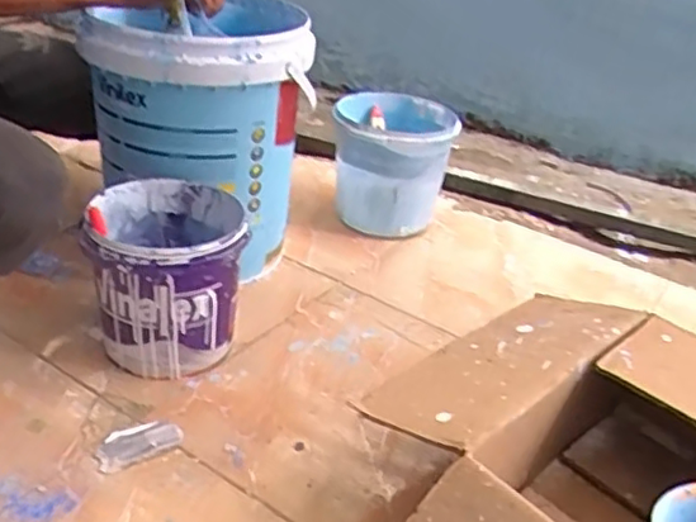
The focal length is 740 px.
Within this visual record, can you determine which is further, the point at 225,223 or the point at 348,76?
the point at 348,76

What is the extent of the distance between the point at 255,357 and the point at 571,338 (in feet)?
1.34

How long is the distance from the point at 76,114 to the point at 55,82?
0.211 ft

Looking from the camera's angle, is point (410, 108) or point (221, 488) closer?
point (221, 488)

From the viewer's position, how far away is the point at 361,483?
2.720 ft

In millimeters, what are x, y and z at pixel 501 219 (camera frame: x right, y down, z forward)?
(297, -80, 1437)

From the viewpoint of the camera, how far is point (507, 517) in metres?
0.59

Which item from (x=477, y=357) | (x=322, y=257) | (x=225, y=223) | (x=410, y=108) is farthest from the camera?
(x=410, y=108)

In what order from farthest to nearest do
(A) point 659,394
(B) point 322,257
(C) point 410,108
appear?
1. (C) point 410,108
2. (B) point 322,257
3. (A) point 659,394

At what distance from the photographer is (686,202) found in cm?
156.8

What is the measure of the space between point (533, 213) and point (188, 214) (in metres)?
0.73

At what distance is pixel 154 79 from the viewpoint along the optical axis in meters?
0.94

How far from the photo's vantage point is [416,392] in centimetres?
76.7

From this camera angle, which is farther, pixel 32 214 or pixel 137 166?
pixel 137 166

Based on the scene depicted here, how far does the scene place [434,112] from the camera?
1390mm

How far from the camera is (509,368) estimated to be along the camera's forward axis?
0.78 metres

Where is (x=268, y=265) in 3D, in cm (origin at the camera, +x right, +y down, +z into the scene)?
(-12.5, 0.7, 116.7)

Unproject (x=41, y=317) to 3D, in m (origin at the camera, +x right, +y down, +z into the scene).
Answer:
(-0.417, 0.077, 1.015)

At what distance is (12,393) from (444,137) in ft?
2.56

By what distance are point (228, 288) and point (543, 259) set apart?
63.1 centimetres

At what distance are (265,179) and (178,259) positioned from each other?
28.1 cm

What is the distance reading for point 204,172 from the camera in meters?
1.01

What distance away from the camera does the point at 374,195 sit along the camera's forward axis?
128.5 cm
